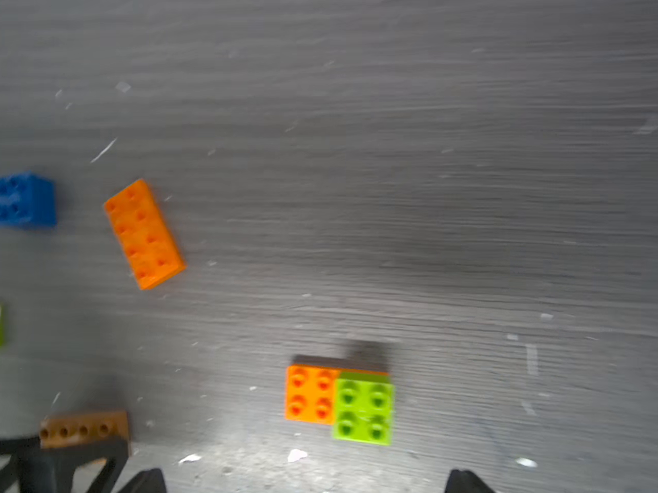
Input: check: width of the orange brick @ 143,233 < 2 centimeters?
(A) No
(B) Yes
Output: A
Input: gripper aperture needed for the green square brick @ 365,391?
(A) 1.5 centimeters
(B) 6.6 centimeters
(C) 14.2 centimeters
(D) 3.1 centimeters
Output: D
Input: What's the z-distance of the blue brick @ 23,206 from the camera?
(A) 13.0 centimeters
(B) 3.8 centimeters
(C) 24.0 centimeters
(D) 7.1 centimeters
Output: C
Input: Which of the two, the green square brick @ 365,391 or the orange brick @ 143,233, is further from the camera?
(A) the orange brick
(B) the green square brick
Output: A
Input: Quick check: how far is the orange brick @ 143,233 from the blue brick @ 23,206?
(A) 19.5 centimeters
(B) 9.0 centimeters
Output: B
